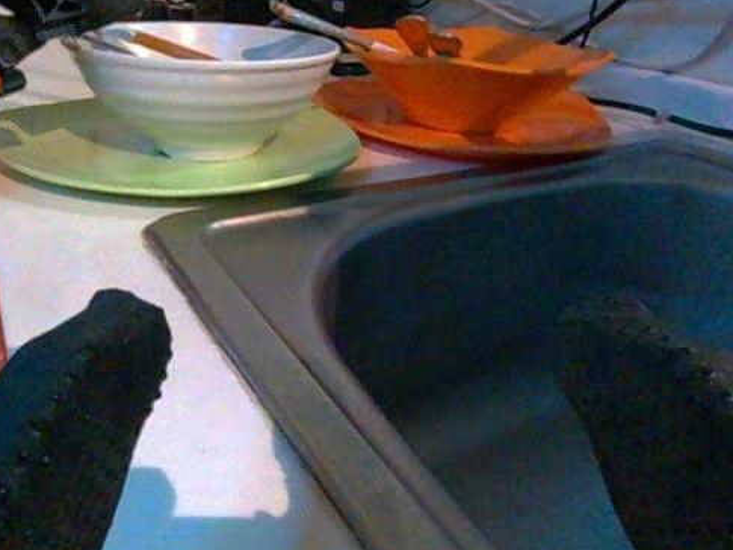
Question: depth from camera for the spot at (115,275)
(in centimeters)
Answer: 25.3 cm

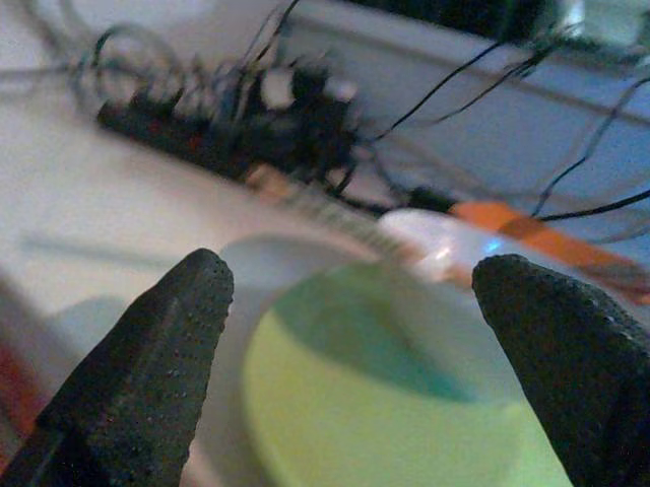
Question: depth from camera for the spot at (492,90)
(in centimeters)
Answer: 55.2 cm

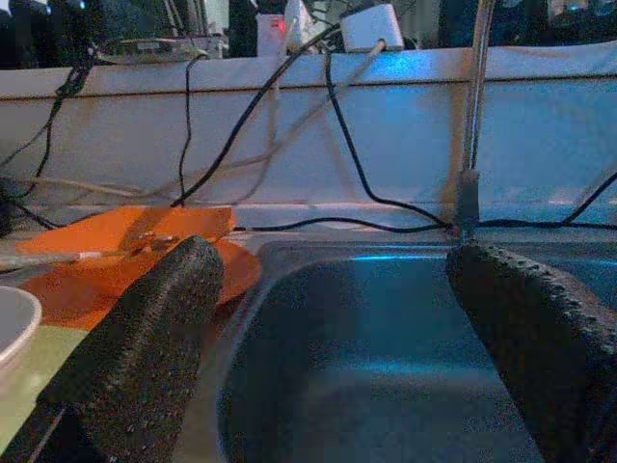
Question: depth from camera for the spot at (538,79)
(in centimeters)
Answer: 47.9 cm

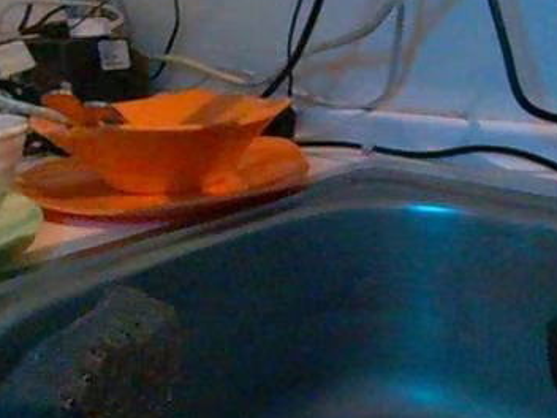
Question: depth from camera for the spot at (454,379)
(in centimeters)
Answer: 45.3 cm

